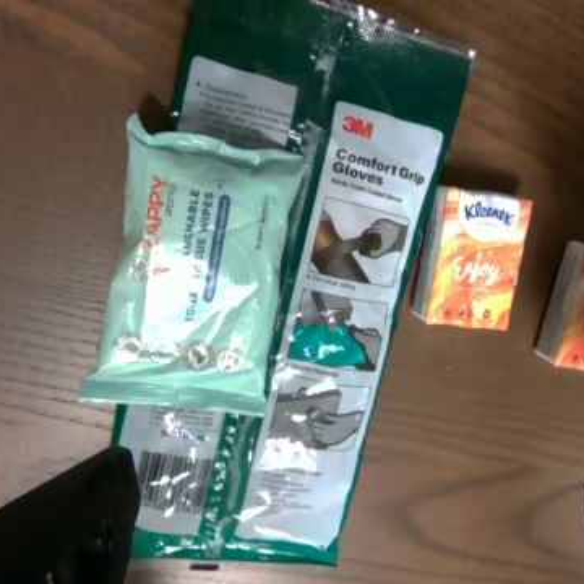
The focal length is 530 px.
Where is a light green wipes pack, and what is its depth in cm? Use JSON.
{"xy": [210, 193], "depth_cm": 22.6}
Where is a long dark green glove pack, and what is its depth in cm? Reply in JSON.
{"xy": [310, 80], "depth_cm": 24.9}
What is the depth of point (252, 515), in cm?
28.7
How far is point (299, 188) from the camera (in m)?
0.255
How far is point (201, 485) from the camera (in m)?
0.277
